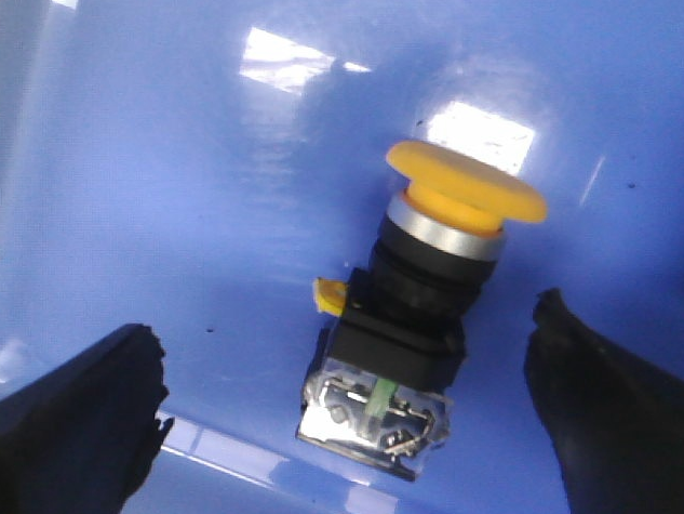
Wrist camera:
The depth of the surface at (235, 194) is 6.0 inches.
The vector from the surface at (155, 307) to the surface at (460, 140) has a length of 4.1 inches.
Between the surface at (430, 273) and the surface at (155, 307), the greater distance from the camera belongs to the surface at (155, 307).
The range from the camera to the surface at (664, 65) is 5.3 inches.
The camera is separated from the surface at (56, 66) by 5.7 inches.
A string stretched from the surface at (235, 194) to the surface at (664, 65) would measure 4.7 inches.
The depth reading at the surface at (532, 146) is 5.6 inches.
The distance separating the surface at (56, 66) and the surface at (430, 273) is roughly 4.6 inches.
